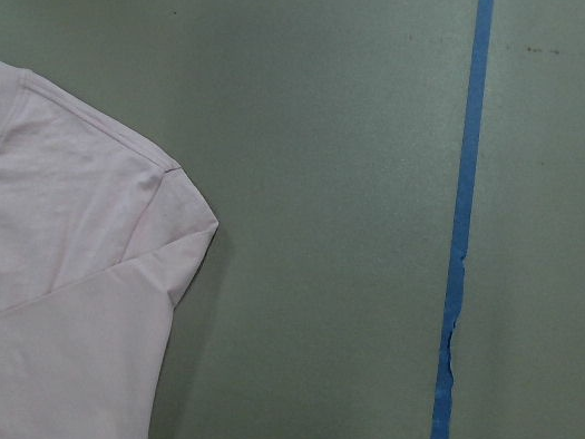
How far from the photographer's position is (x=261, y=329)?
31.4cm

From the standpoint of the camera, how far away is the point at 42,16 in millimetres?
381

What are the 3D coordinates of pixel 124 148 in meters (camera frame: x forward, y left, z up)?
(0.348, 0.113, 0.047)

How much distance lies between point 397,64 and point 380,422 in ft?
0.753

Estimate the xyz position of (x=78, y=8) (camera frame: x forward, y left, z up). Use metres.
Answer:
(0.380, 0.156, 0.155)

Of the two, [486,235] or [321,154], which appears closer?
[486,235]

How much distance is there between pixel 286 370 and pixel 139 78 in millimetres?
222

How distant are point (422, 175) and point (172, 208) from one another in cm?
16.3

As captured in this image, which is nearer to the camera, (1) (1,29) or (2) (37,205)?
(2) (37,205)

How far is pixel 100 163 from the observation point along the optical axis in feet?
1.141

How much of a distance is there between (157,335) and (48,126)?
0.166m

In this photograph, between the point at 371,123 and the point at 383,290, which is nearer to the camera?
the point at 383,290

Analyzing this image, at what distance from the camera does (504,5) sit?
35.2 centimetres

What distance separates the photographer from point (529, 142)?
32.7 cm

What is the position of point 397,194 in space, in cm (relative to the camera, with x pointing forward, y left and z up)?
(32.7, -6.7, 1.6)

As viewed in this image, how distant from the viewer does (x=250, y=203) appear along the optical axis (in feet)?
1.096

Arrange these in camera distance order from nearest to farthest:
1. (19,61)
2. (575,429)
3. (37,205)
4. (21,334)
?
(575,429), (21,334), (37,205), (19,61)

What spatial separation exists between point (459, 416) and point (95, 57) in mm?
336

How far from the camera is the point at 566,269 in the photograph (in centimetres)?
30.7

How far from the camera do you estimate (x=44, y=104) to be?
1.188 feet

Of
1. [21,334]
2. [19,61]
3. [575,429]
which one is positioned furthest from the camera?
[19,61]

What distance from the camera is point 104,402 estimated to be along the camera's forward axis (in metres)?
0.308

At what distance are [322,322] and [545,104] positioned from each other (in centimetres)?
20.2
